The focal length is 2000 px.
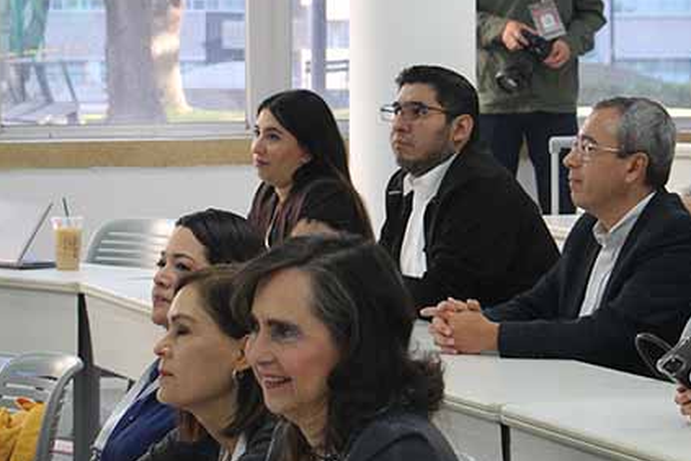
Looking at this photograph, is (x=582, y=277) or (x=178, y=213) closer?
(x=582, y=277)

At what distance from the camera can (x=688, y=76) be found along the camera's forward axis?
35.0ft

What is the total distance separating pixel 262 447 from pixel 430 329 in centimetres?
176

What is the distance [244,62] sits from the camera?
1011 cm

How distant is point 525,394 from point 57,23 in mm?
6126

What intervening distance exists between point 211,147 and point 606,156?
17.2 ft

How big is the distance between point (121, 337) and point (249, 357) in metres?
3.57

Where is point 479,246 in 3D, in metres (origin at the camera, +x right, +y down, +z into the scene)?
(0.37, 0.04, 5.59)

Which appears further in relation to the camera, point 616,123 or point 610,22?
point 610,22

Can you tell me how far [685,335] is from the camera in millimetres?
4486

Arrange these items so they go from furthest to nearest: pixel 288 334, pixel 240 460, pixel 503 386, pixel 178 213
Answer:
pixel 178 213 → pixel 503 386 → pixel 240 460 → pixel 288 334

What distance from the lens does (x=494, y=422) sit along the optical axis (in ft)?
13.4

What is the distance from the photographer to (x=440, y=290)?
561cm

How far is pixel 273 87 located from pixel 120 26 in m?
0.82

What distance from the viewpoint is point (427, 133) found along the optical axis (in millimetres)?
5765

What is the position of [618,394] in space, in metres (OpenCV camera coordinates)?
(0.58, 0.35, 4.20)

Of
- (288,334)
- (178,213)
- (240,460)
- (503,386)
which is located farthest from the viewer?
(178,213)

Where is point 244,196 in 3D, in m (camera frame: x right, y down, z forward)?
(-0.50, -0.17, 10.03)

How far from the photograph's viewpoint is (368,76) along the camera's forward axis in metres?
7.45

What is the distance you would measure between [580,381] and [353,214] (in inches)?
58.2

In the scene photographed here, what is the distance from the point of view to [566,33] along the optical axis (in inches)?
336

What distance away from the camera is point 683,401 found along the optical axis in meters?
3.76

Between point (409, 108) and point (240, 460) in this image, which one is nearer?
point (240, 460)
